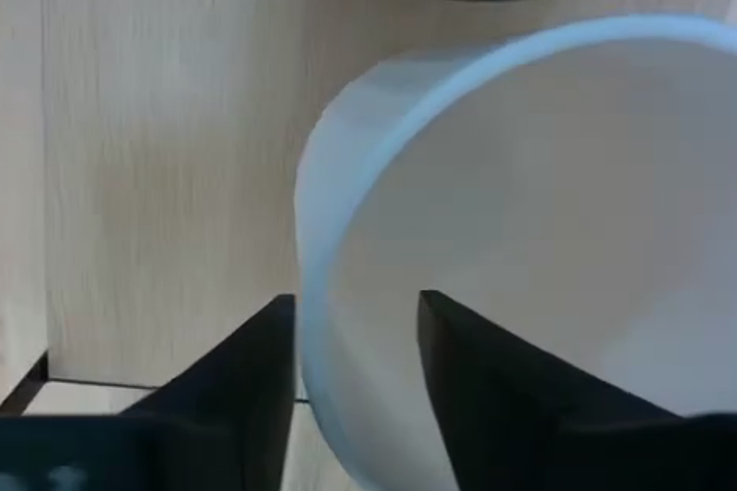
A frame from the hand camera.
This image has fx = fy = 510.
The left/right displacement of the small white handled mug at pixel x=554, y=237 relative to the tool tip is 67 millimeters right.
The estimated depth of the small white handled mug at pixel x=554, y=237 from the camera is 157 millimeters.
